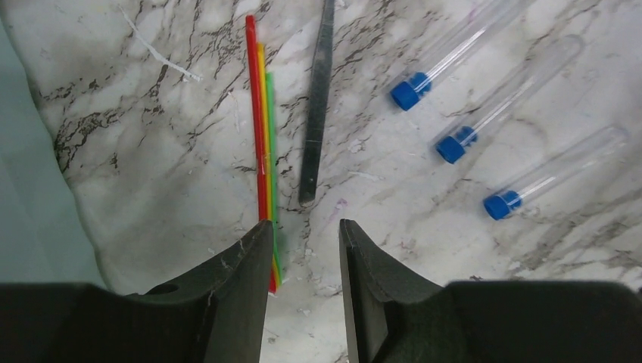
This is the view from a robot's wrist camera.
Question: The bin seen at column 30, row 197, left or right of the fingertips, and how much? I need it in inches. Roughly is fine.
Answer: left: 4

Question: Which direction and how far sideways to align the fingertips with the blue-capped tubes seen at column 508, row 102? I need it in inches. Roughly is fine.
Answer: right: 4

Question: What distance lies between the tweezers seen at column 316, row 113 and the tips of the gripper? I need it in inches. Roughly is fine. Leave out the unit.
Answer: 2

